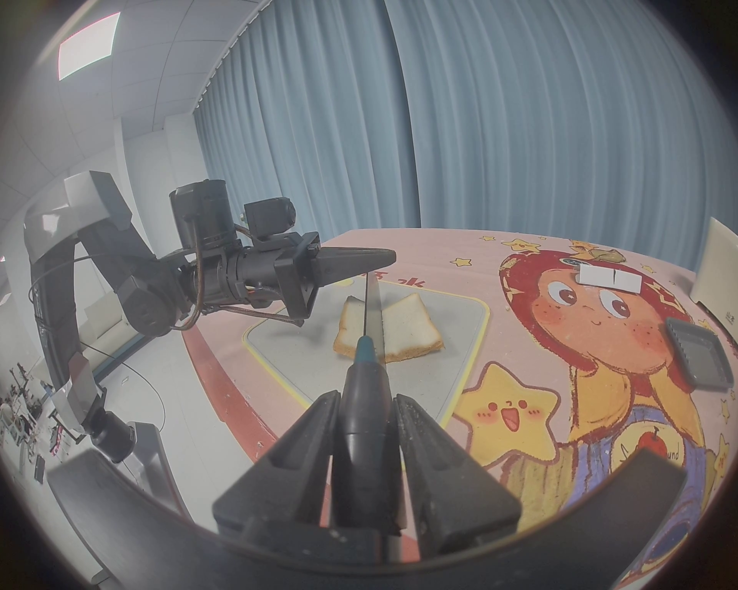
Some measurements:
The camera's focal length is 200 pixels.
1. What is the distance between the camera and point x=400, y=340? Answer in a sentence.
Point x=400, y=340 lies at roughly 176 millimetres from the camera.
2. What is the distance between the camera and point x=305, y=210? Answer in a sentence.
Point x=305, y=210 lies at roughly 1486 millimetres from the camera.
3. What is the distance between the camera and point x=391, y=164? Answer in a sentence.
Point x=391, y=164 lies at roughly 933 millimetres from the camera.
4. What is the distance between the camera and point x=346, y=403? Answer in a sentence.
Point x=346, y=403 lies at roughly 78 millimetres from the camera.
